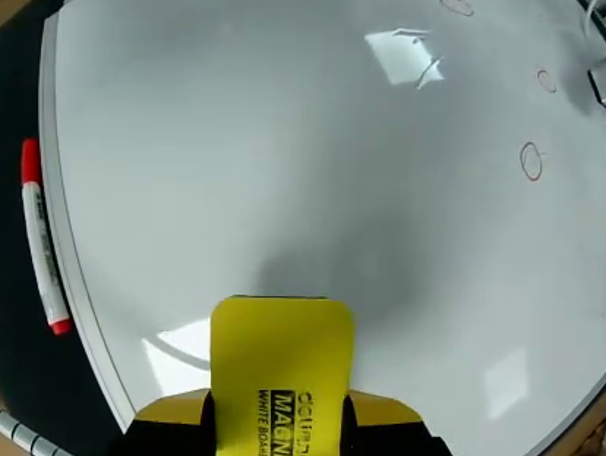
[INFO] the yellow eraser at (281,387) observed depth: 8.5 centimetres
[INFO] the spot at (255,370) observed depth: 8.6 centimetres
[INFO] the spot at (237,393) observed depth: 8.4 centimetres
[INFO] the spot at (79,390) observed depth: 14.4 centimetres
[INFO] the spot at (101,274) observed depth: 15.5 centimetres
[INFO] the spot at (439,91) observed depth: 19.7 centimetres
